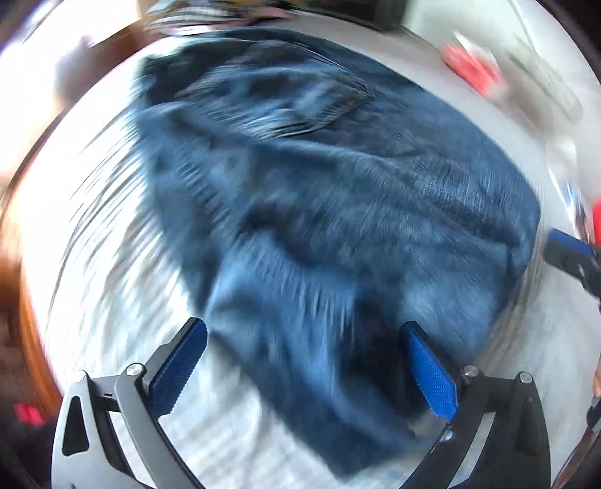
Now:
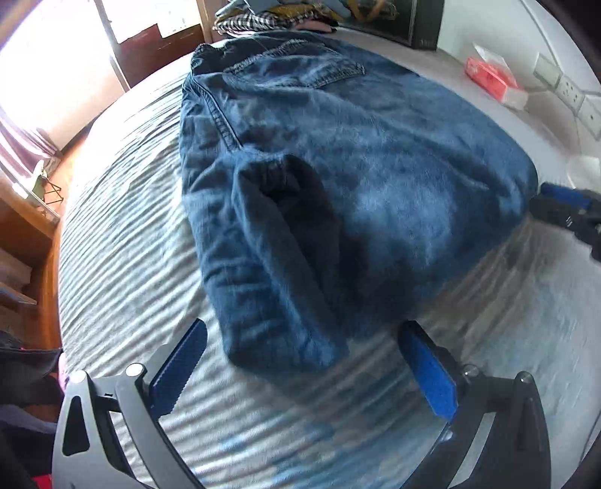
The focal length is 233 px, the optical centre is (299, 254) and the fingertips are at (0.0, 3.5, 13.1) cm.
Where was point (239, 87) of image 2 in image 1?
[219, 133]
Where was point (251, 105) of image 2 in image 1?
[247, 163]
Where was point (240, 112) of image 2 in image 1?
[234, 175]
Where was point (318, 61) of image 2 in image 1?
[314, 80]
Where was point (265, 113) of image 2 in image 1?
[271, 179]
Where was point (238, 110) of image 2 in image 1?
[229, 172]
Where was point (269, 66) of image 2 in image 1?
[249, 89]
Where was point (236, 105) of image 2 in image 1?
[225, 163]
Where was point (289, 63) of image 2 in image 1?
[273, 81]
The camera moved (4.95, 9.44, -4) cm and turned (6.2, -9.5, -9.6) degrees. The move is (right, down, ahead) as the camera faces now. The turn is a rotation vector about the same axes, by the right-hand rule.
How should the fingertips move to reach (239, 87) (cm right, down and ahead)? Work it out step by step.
In image 1: (219, 133)
Lens distortion: too large to triangulate
Depth by eye ≈ 19.1 cm
Right of the camera ≈ -6.3 cm
Down from the camera ≈ -17.5 cm
From the fingertips = (right, down, depth) − fingertips = (-6.3, -17.5, 19.1) − (0.0, 3.5, 13.1) = (-6.3, -21.0, 6.0) cm
Would the fingertips close on that exact spot? no
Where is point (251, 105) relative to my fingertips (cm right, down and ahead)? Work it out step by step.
In image 1: (247, 163)
Lens distortion: too large to triangulate
Depth by eye ≈ 18.0 cm
Right of the camera ≈ -4.4 cm
Down from the camera ≈ -13.8 cm
From the fingertips = (right, down, depth) − fingertips = (-4.4, -13.8, 18.0) − (0.0, 3.5, 13.1) = (-4.4, -17.3, 4.9) cm
Would the fingertips close on that exact spot? no
